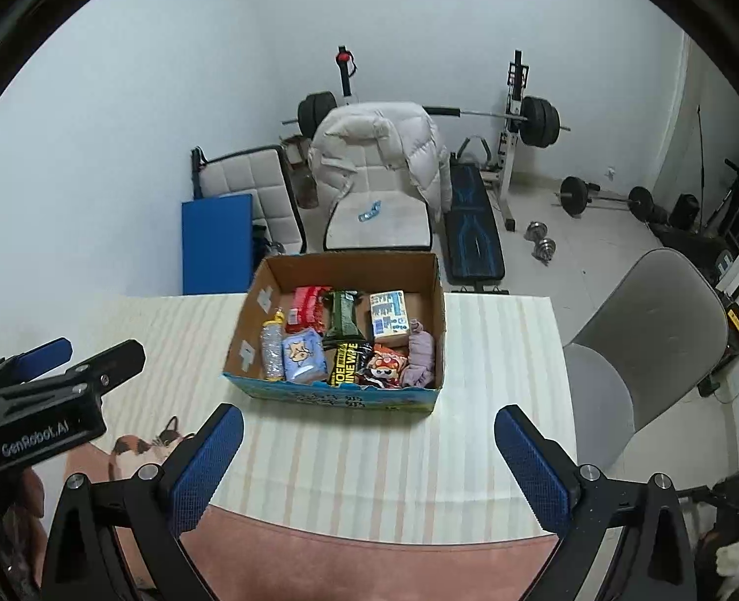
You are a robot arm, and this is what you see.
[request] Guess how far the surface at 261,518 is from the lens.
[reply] about 0.341 meters
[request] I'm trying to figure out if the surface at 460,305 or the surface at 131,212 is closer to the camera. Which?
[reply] the surface at 460,305
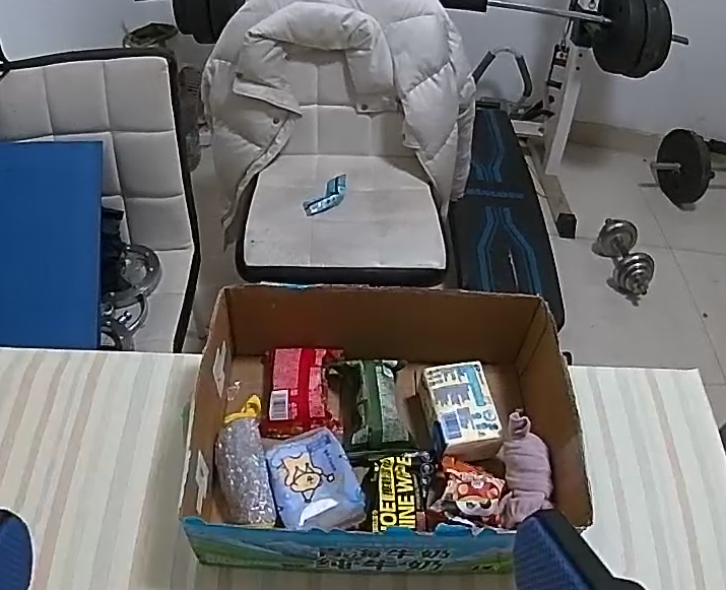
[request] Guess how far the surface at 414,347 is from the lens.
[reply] about 0.604 meters
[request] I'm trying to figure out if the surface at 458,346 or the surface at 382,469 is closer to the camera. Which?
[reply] the surface at 382,469
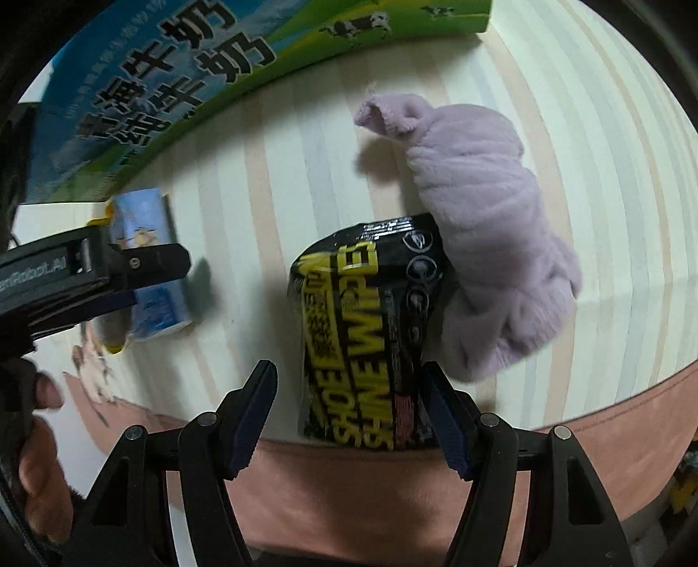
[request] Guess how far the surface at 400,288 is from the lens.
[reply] about 0.099 meters
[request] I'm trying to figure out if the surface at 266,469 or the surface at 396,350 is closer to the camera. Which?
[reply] the surface at 396,350
